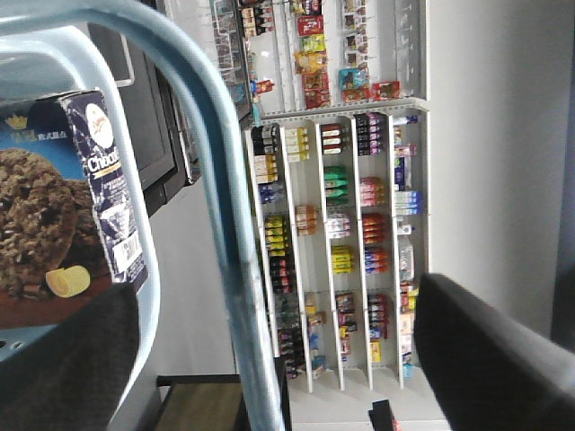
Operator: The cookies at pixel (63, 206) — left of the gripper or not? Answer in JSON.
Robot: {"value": true}
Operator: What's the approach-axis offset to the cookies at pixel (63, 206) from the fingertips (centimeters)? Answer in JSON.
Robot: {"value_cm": 11.1}
